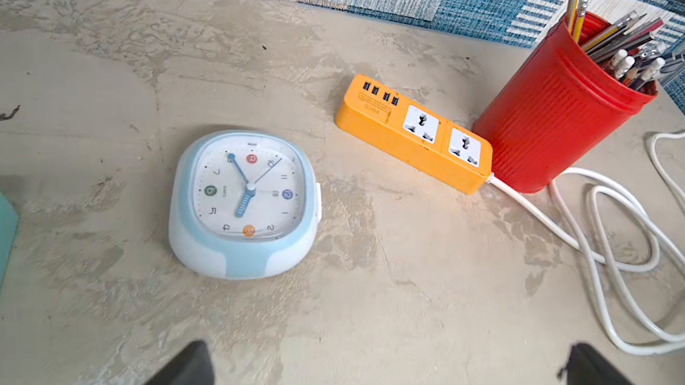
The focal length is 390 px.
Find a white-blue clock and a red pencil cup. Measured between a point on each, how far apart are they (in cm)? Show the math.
White-blue clock: at (245, 206), depth ≈ 26.0 cm
Red pencil cup: at (561, 105), depth ≈ 35.4 cm
Difference across the image ≈ 26.1 cm
Depth difference = 35.4 − 26.0 = 9.4 cm
Distance = √(difference across the image² + depth difference²) = √(26.1² + 9.4²) = 27.7 cm
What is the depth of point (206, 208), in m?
0.250
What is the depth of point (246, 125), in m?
0.337
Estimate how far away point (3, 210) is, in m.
0.217
